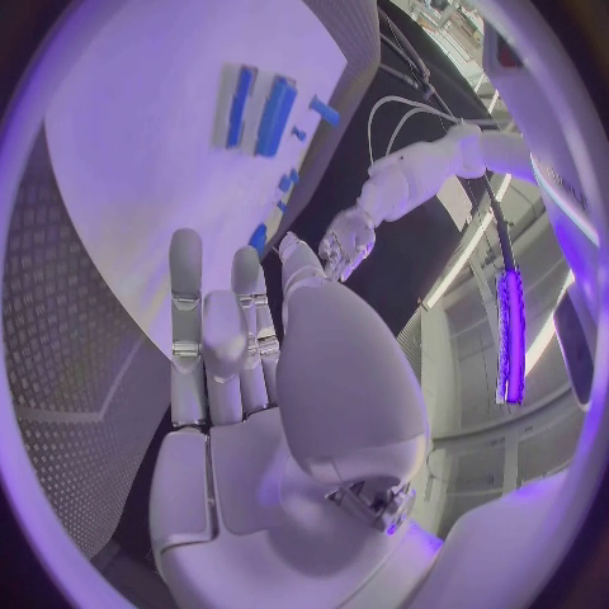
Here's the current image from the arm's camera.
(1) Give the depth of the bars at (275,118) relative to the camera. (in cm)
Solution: 11.0
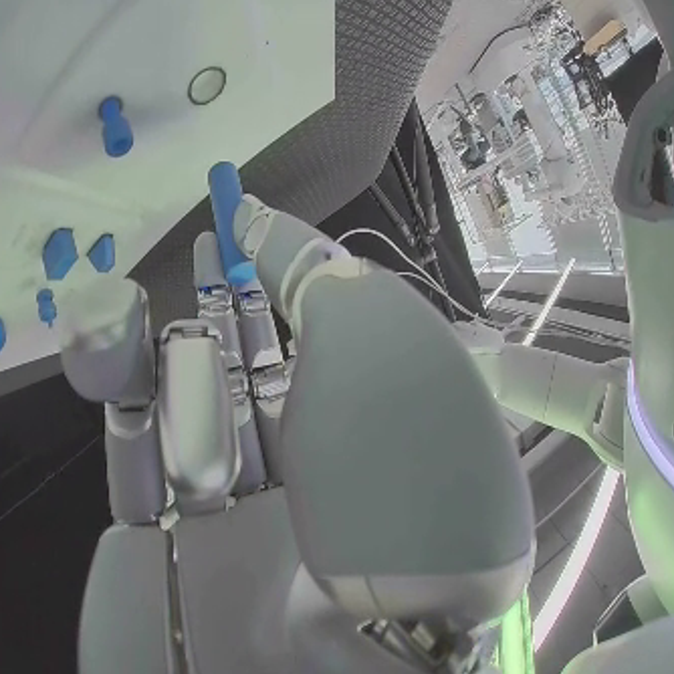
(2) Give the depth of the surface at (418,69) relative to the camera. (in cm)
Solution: 22.1
